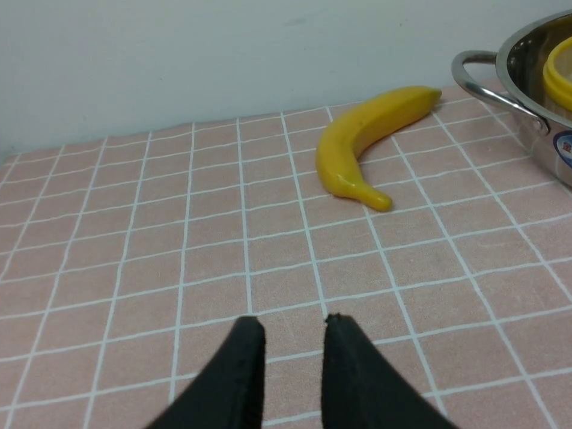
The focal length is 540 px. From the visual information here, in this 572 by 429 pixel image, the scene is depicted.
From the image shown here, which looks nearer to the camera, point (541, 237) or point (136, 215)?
point (541, 237)

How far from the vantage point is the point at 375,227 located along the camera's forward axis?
37.3 cm

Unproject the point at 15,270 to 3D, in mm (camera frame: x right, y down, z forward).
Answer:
(-194, 40, 389)

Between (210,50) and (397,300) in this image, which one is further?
(210,50)

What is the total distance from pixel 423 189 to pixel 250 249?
13.6 centimetres

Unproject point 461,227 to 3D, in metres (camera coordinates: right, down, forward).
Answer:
(0.116, 0.009, 0.361)

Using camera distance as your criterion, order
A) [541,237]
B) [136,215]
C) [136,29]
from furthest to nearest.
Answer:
[136,29] > [136,215] > [541,237]

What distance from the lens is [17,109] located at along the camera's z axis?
0.53 meters

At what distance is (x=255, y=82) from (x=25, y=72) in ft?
0.70

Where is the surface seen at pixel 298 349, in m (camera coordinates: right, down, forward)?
(0.007, 0.074, 0.296)

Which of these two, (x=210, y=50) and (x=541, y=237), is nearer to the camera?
(x=541, y=237)

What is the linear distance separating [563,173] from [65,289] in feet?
1.12

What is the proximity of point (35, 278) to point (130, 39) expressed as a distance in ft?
0.78

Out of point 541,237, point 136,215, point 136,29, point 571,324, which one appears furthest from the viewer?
point 136,29

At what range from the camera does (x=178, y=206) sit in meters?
0.43

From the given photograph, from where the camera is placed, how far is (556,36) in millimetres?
444

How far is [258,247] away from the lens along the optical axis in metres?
0.37

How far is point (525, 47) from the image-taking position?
43.0cm

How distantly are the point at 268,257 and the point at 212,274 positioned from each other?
3.8 cm

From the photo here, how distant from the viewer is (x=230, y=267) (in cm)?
36.0

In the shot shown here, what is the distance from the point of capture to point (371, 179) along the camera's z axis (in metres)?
0.42

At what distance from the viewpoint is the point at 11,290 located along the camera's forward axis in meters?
0.37

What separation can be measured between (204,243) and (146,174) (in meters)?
0.12
